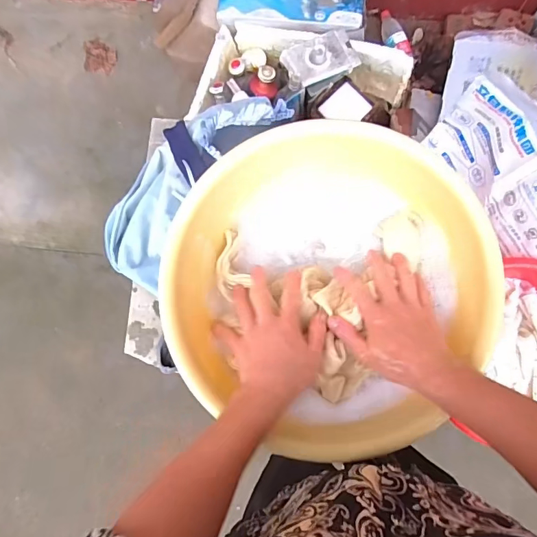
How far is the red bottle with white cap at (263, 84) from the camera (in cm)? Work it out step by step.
Opposite edges: (267, 64), (267, 98)
Actual span: about 9.6 cm
Span in pixels = 98 - 64 = 34 px
Focal length: about 430 px
Distance = focal length * actual span / span in pixels = 430 * 9.6 / 34 = 121.4 cm
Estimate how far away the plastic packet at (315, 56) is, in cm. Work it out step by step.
Opposite edges: (288, 81), (357, 54)
Actual span: about 20.6 cm
Span in pixels = sqrt((357 - 288)^2 + (81 - 54)^2) = 74 px
Distance = focal length * actual span / span in pixels = 430 * 20.6 / 74 = 119.7 cm
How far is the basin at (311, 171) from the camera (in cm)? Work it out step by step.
Opposite edges: (158, 291), (504, 291)
Actual span: about 43.0 cm
Span in pixels = 504 - 158 = 346 px
Distance = focal length * actual span / span in pixels = 430 * 43.0 / 346 = 53.4 cm
